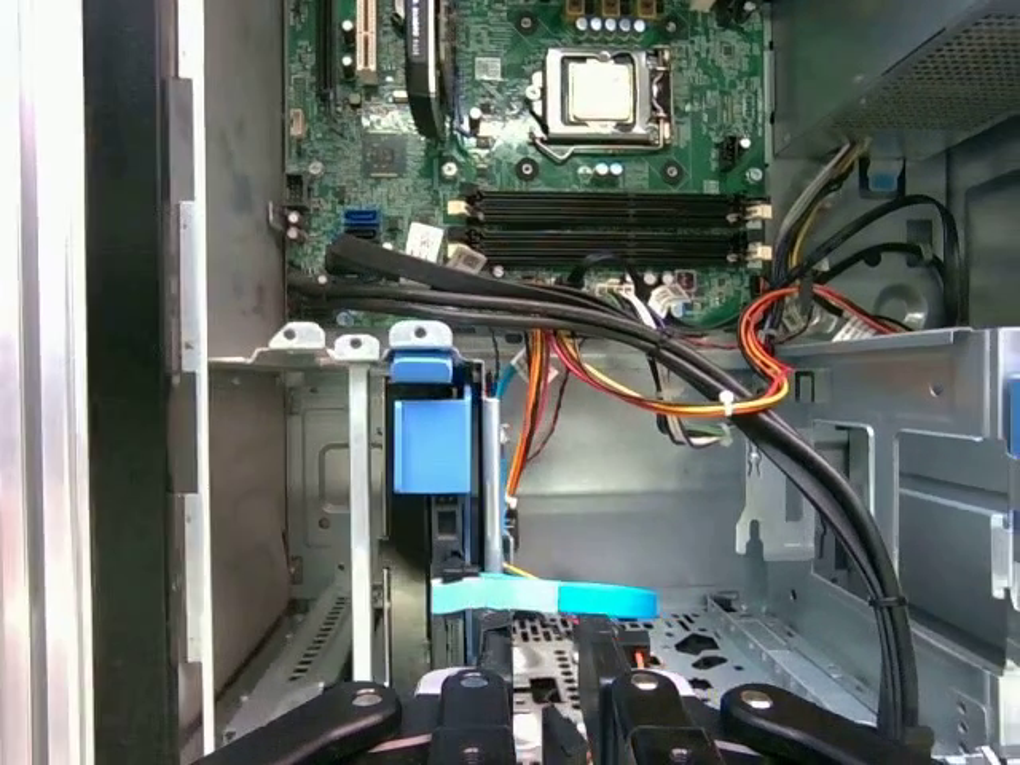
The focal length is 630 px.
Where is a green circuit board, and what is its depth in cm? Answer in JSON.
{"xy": [356, 147], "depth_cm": 31.4}
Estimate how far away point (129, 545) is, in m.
0.156
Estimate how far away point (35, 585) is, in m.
0.323
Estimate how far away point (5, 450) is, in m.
0.321
